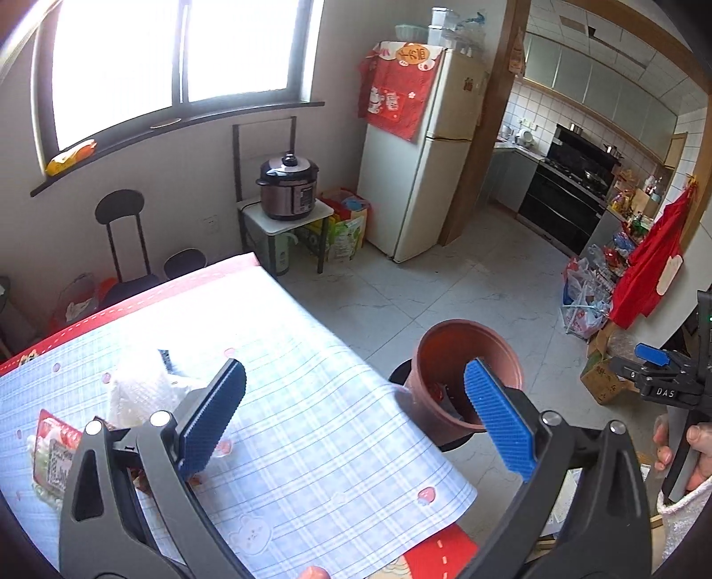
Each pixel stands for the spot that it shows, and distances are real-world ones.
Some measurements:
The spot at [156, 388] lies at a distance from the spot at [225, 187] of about 4.2ft.
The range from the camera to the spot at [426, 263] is 6.2ft.
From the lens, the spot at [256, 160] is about 4.2ft away.
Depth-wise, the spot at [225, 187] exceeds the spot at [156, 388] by 3.3ft.
